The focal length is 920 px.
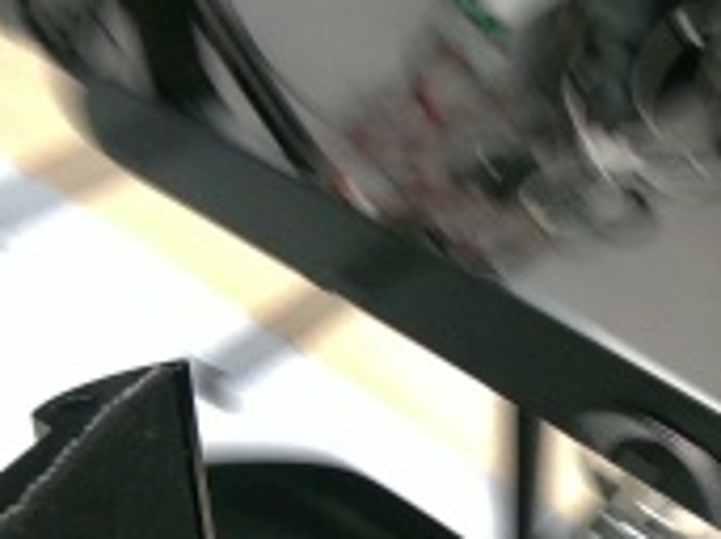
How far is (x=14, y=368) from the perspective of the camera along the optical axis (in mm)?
400

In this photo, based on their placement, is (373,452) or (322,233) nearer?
(322,233)

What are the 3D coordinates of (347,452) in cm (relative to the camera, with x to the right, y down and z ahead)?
(-0.4, 7.2, 36.0)

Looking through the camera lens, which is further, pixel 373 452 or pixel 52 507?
pixel 373 452

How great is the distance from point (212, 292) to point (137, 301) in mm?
32

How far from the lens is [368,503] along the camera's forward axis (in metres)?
0.33

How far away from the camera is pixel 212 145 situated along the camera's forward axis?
0.19 m

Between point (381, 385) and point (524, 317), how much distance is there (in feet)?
0.75

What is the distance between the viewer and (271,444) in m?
0.36

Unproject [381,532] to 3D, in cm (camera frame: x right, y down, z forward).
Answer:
(0.8, 9.5, 32.7)

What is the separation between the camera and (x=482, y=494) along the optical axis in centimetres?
34.6

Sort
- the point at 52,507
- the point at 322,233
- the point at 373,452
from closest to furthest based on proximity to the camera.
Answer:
the point at 52,507 → the point at 322,233 → the point at 373,452

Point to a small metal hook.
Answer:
(630, 532)

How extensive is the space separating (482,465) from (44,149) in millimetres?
281

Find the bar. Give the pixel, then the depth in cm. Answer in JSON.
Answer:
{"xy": [537, 360], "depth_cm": 15.9}

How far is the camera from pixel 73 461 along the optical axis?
73 millimetres

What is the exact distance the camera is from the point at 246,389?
38.2cm

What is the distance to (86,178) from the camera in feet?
1.58

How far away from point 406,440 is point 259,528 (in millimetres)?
66
